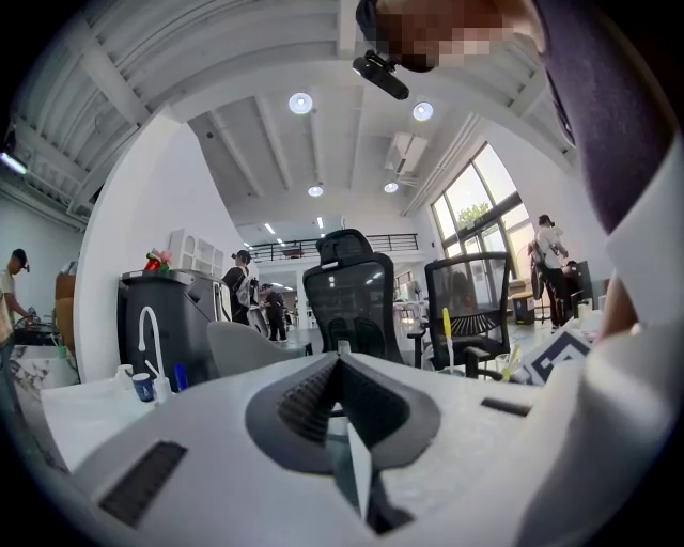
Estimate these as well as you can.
- Distance of the spot at pixel column 314, row 202 from the lens? A rough figure will do.
- 20 ft
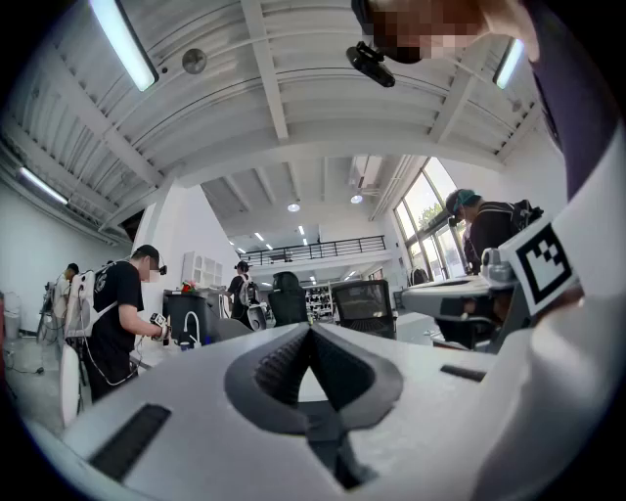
- Distance of the spot at pixel column 180, row 257 from the lens? A rough figure will do.
- 7 ft
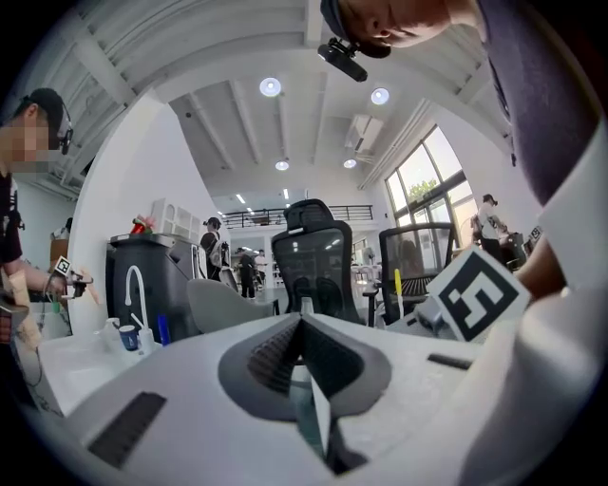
- Distance of the spot at pixel column 389, row 170 from the lens? A rough figure will do.
- 16 ft
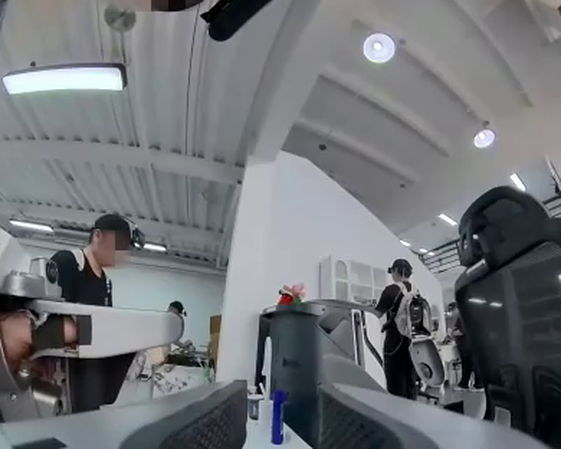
- Distance of the spot at pixel column 286, row 393 from the lens? A rough figure will do.
- 3 ft
